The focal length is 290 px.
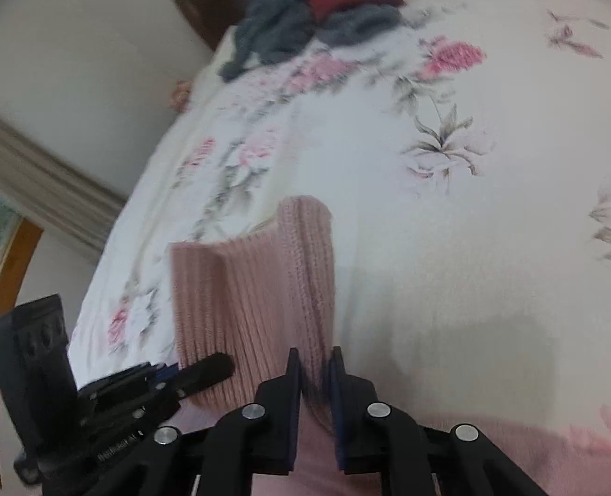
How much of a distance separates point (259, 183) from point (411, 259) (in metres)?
0.254

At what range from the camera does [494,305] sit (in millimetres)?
146

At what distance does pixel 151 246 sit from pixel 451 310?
1.807 ft

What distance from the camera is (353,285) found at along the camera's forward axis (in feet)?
0.738

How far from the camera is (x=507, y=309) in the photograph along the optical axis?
0.139m

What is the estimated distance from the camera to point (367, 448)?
6.2cm

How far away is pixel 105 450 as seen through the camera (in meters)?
0.084

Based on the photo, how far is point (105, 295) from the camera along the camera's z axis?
59.5 cm

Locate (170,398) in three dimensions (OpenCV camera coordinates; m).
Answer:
(-0.078, 0.083, 0.133)

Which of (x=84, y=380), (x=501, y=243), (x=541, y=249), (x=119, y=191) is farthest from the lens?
(x=119, y=191)

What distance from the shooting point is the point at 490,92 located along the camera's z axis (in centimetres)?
21.9

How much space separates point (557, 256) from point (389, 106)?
252 millimetres

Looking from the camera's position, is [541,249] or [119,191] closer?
[541,249]

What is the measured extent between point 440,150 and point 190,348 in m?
0.256

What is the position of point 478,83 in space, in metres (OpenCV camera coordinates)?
(0.183, -0.187, 0.232)

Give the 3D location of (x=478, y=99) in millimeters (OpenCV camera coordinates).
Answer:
(171, -157, 224)

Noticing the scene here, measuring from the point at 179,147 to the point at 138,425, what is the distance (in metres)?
0.768

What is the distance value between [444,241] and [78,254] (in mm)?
1445

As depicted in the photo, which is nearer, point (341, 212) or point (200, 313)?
point (200, 313)

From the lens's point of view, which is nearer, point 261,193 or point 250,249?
point 250,249

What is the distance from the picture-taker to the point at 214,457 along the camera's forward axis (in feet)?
0.176

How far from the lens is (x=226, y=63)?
31.84 inches

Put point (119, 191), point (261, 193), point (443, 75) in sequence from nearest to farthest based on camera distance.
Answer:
point (443, 75) → point (261, 193) → point (119, 191)
